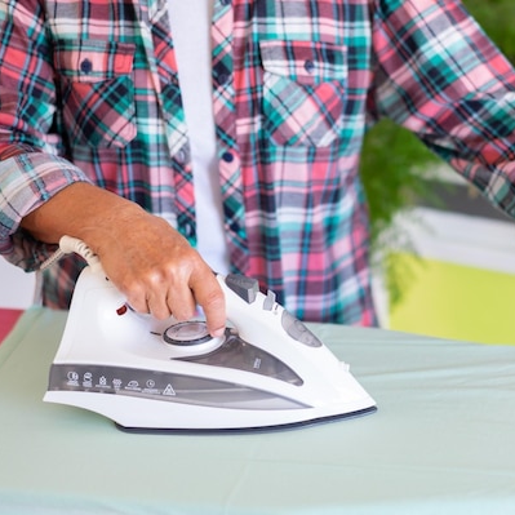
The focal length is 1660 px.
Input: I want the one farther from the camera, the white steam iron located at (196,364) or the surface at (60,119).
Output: surface at (60,119)
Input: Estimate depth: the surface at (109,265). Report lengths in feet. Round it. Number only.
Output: 5
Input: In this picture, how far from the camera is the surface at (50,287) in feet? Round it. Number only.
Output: 6
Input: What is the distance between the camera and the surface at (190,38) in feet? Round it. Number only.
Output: 5
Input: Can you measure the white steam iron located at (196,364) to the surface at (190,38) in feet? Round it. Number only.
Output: 1
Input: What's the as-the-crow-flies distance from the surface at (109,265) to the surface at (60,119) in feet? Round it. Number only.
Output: 1
